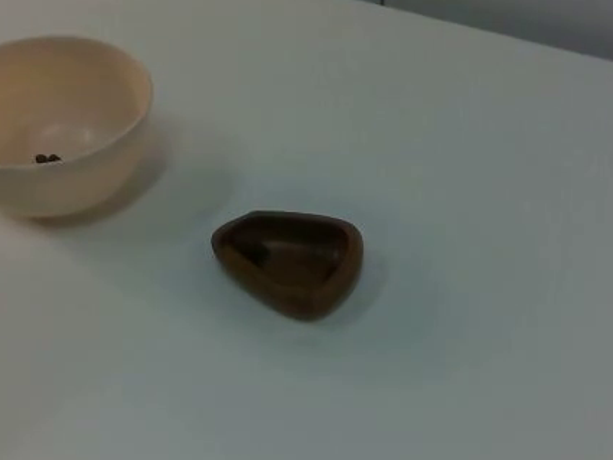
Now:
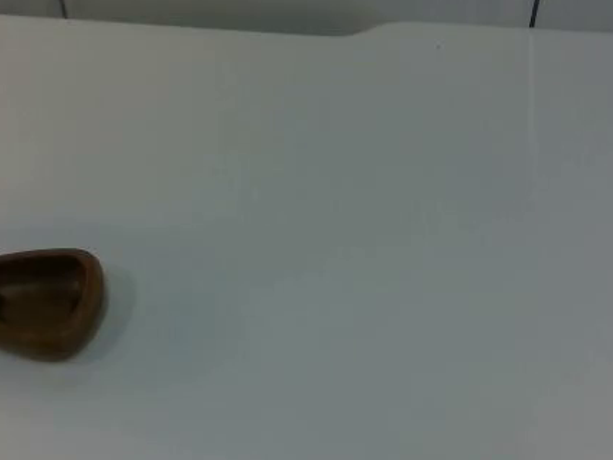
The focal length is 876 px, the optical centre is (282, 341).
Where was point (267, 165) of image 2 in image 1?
[548, 183]
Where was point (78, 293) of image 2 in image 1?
[336, 263]
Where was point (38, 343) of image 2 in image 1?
[290, 299]
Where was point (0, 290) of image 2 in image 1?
[267, 243]
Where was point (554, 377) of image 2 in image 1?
out of view
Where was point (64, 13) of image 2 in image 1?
[382, 1]
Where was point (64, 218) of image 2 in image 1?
[338, 191]
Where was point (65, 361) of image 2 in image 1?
[309, 322]
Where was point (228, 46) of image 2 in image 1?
[536, 60]
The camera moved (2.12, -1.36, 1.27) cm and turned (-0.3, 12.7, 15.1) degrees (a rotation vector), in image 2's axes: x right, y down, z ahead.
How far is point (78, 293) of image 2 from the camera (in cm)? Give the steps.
Same point in image 1: (336, 263)
Lens distortion: small
Without the rotation = (336, 263) rotated by (0.3, -12.7, -15.1) degrees = (119, 272)
Parallax in x = 119 - 78 = 41 px
Pixels from centre = 119 - 282 = -163 px
Depth = (focal length * move right - pixels from centre * move ahead) / parallax = (876 * 2.12 - (-163) * 1.27) / 41 = (1857.12 - (-207.01)) / 41 = 2064.13 / 41 = 50.3 cm
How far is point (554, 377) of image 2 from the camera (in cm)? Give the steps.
Same point in image 1: out of view, so can't triangulate
Depth by eye ~ 48.1 cm
